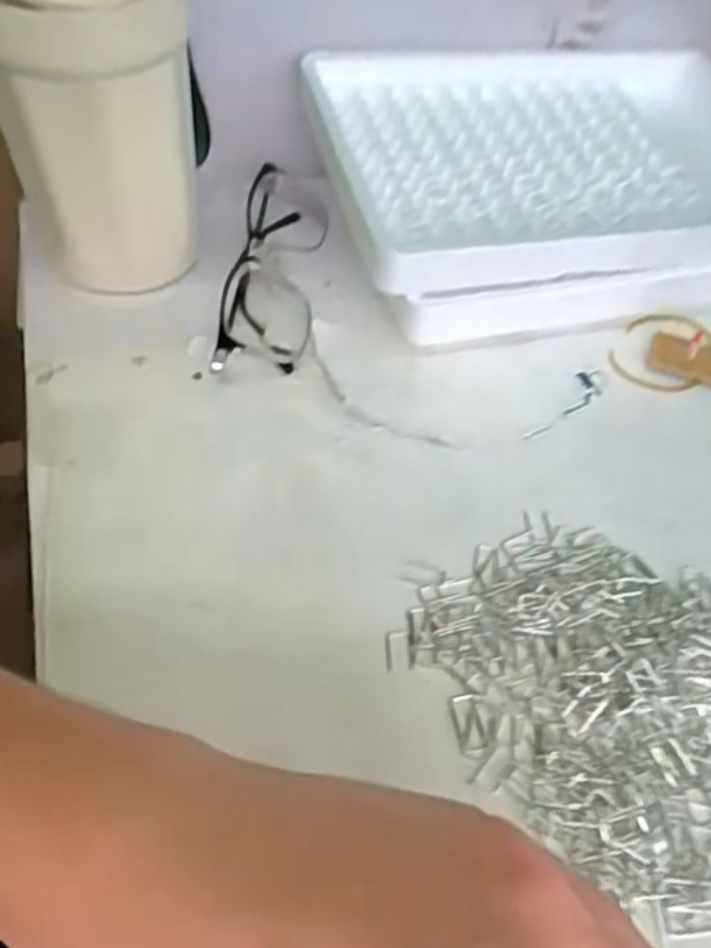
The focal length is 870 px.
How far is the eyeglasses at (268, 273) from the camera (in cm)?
41.4
